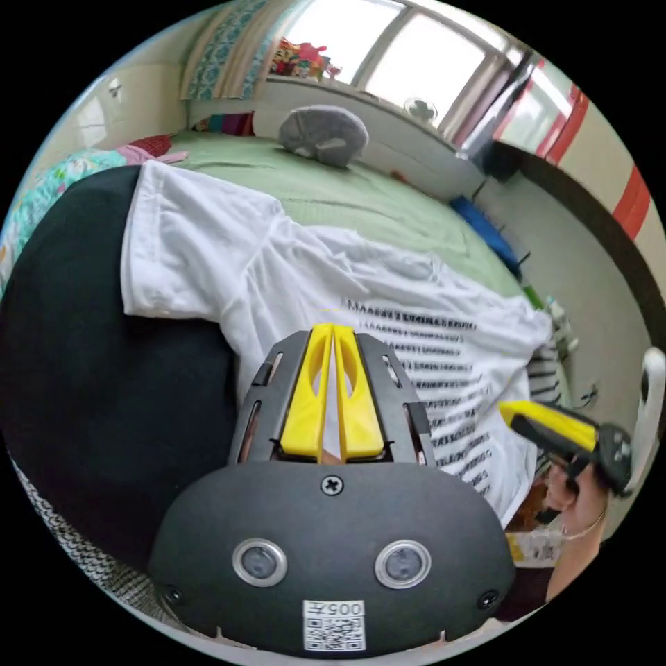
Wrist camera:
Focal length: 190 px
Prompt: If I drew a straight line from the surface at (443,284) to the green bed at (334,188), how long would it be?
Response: Approximately 54.8 cm.

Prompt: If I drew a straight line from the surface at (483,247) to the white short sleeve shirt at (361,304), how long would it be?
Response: Approximately 130.6 cm.

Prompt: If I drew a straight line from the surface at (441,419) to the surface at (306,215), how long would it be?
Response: Approximately 51.5 cm.

